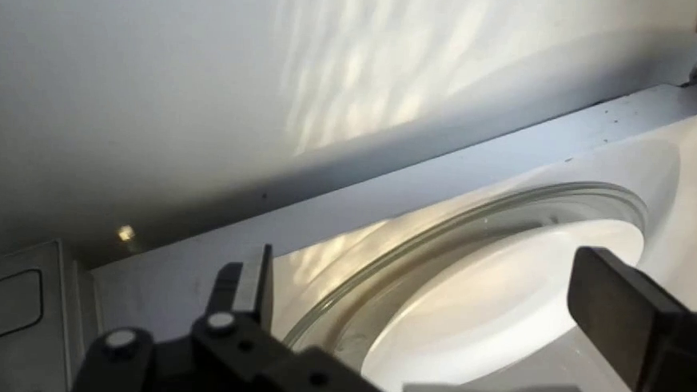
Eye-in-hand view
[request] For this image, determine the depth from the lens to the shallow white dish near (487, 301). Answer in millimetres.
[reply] about 363 millimetres
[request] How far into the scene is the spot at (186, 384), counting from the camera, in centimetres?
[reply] about 10.8 centimetres
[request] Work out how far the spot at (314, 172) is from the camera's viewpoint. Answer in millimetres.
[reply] about 287 millimetres
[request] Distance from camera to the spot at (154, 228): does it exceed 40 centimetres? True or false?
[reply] false
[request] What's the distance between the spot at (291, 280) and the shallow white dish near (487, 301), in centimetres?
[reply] about 15.2 centimetres
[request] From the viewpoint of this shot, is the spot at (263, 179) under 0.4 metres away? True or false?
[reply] true
